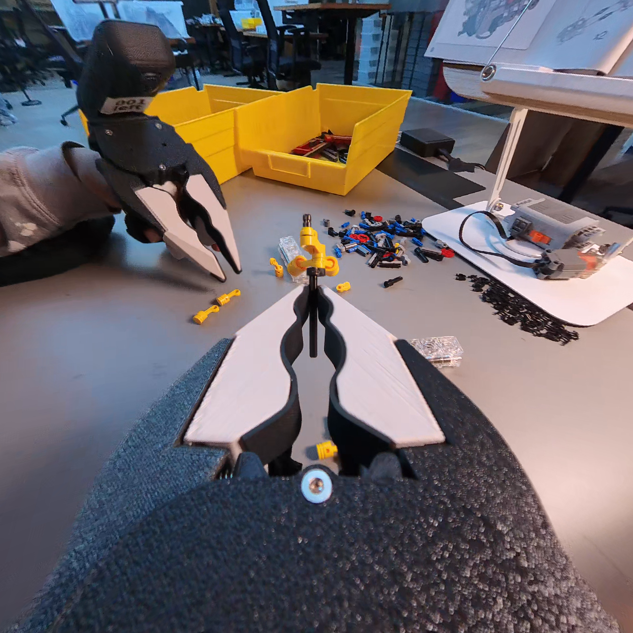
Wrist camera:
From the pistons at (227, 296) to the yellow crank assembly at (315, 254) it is 16 cm.
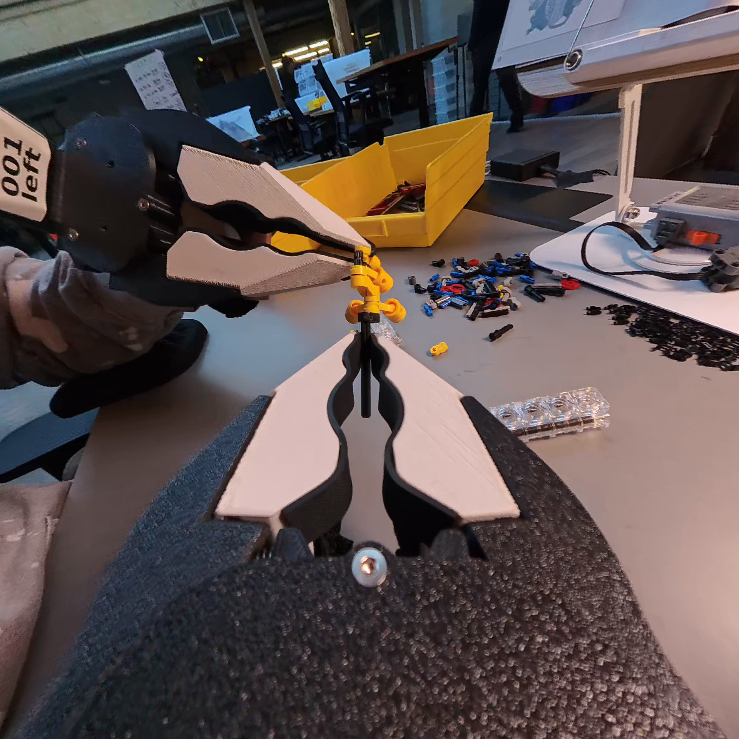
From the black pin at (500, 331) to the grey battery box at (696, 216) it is 19 cm.
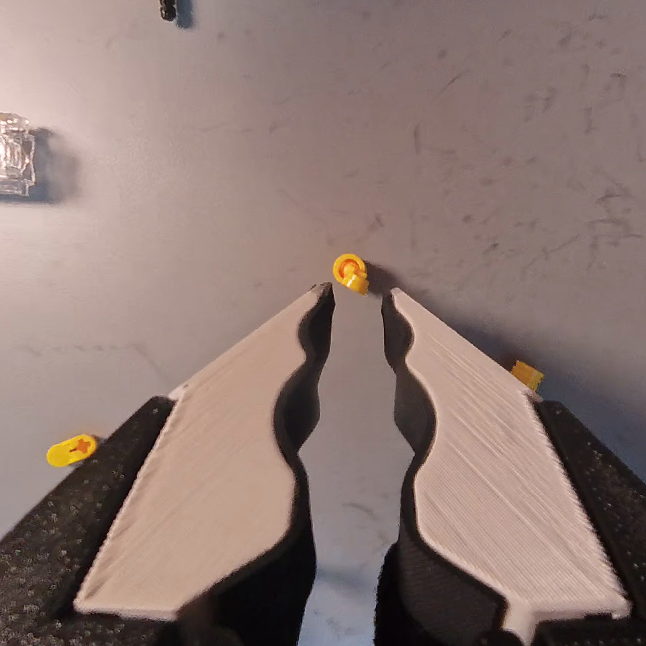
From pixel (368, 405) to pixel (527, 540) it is 11 cm.
